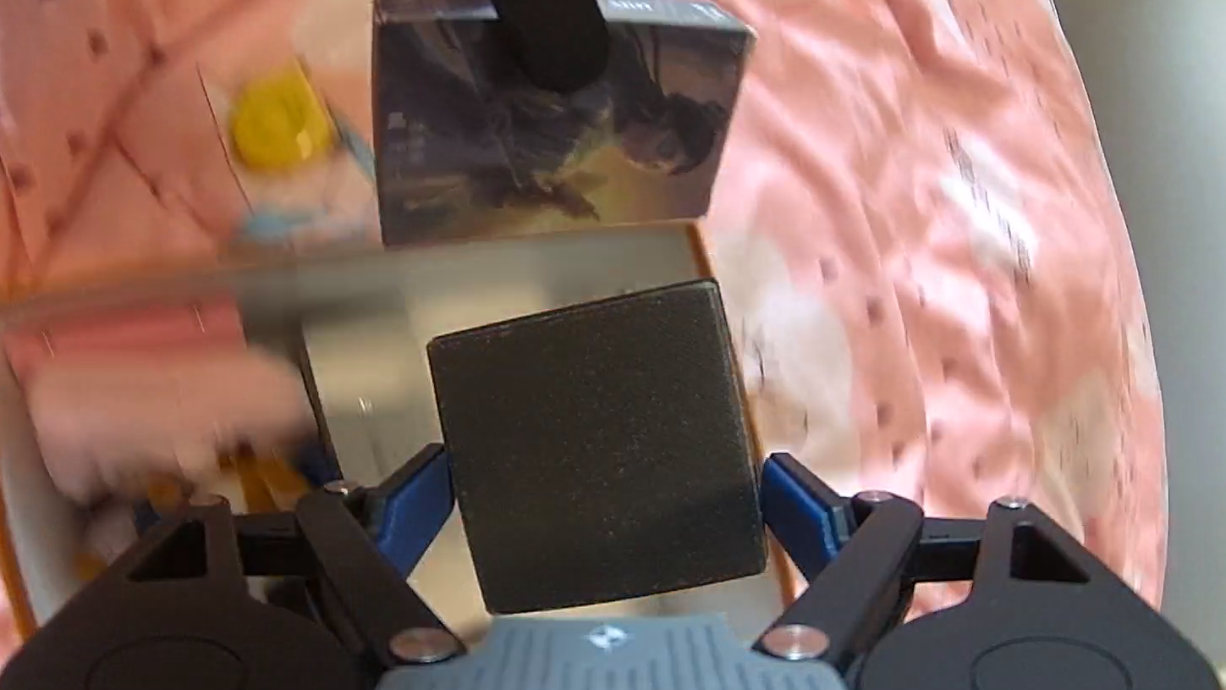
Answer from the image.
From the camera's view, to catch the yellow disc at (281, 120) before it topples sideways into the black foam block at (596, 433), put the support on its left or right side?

Right

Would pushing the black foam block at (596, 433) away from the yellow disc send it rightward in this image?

Yes

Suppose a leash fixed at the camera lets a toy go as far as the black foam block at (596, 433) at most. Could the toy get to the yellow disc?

No

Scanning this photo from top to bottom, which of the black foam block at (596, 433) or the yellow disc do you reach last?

The black foam block

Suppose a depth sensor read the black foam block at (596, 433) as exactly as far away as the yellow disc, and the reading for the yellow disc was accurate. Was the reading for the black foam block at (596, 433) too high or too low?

Too high

